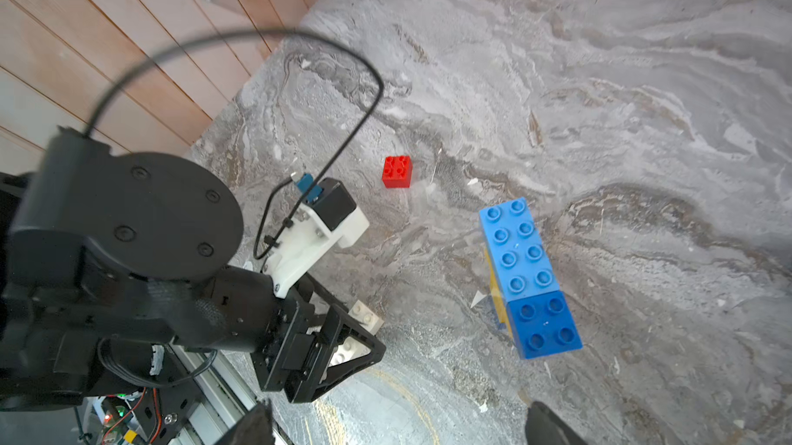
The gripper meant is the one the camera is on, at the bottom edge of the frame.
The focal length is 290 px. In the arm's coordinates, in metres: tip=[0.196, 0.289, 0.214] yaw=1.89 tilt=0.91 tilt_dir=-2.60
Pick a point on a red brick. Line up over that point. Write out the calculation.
Red brick: at (396, 172)
Going straight down, the gripper lands at: (462, 404)
Error right in the image: about -0.058 m
Error up in the image: about 0.242 m
Image right, in the arm's axes = (cos(yaw), sin(yaw)) = (cos(1.89), sin(1.89)) = (-0.314, 0.949)
Image up, in the arm's axes = (-sin(yaw), cos(yaw)) = (-0.949, -0.314)
Move = error right * image right + error up * image up = -0.058 * (-0.314, 0.949) + 0.242 * (-0.949, -0.314) = (-0.211, -0.131) m
Target = tip + move = (0.196, 0.289) + (-0.211, -0.131) = (-0.015, 0.158) m
Length of the move = sqrt((-0.211)^2 + (-0.131)^2) = 0.248 m
Lined up already (within 0.02 m)? 0.248 >= 0.02, so no
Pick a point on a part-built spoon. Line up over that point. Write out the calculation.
Part-built spoon: at (527, 273)
Going straight down, the gripper lands at: (462, 404)
Error right in the image: about 0.058 m
Error up in the image: about 0.074 m
Image right, in the arm's axes = (cos(yaw), sin(yaw)) = (cos(1.89), sin(1.89)) = (-0.314, 0.949)
Image up, in the arm's axes = (-sin(yaw), cos(yaw)) = (-0.949, -0.314)
Move = error right * image right + error up * image up = 0.058 * (-0.314, 0.949) + 0.074 * (-0.949, -0.314) = (-0.088, 0.032) m
Target = tip + move = (0.196, 0.289) + (-0.088, 0.032) = (0.108, 0.321) m
Length of the move = sqrt((-0.088)^2 + 0.032^2) = 0.094 m
Lined up already (within 0.02 m)? 0.094 >= 0.02, so no
